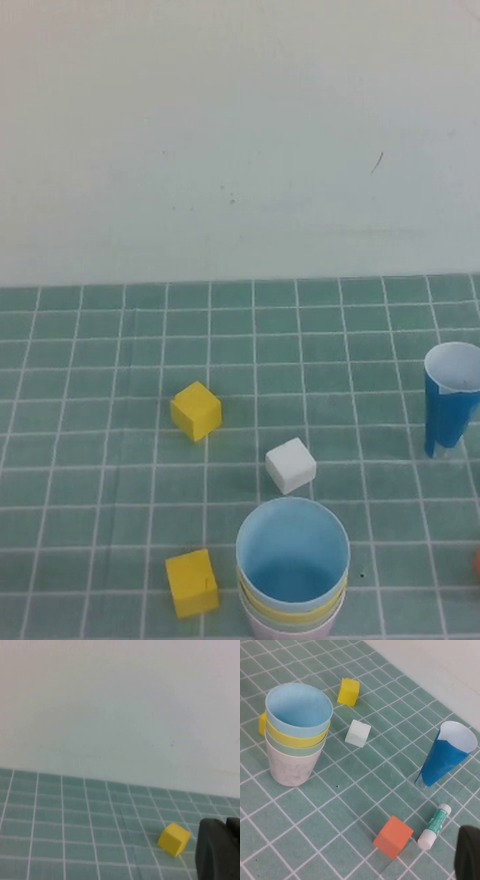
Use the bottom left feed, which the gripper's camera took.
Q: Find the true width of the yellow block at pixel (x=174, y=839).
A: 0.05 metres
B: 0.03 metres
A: A
